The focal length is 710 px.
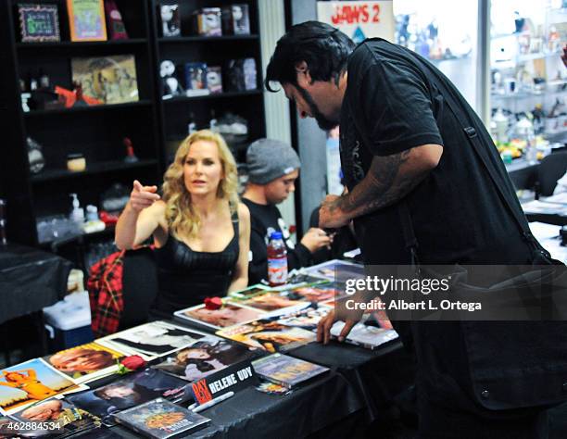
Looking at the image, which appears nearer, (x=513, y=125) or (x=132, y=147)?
(x=132, y=147)

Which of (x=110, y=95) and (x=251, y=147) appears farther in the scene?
(x=110, y=95)

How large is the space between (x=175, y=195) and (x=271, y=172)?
62 cm

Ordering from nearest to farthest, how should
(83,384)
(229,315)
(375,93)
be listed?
(375,93) → (83,384) → (229,315)

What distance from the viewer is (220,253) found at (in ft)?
9.71

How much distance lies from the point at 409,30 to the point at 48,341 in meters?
3.51

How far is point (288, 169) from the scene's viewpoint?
3518 mm

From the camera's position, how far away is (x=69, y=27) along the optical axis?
404 cm

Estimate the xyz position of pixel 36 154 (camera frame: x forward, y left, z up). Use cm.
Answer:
(403, 140, 37)

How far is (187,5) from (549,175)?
2.73 meters

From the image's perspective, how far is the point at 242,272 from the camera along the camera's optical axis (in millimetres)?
3088

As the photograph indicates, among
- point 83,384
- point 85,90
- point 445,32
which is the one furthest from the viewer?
point 445,32

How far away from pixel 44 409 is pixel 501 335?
1.10 metres

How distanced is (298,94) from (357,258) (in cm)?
128

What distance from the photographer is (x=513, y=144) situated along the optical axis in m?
5.99

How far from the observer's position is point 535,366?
1546 millimetres

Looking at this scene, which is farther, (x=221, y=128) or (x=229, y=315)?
(x=221, y=128)

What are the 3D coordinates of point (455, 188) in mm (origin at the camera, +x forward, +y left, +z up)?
(1530, -371, 67)

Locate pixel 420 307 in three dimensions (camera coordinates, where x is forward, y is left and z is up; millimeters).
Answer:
(1622, -312, -200)

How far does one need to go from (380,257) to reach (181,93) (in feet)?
10.5

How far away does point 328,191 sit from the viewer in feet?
17.2

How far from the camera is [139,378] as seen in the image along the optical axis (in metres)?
1.92

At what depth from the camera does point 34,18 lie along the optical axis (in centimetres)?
386
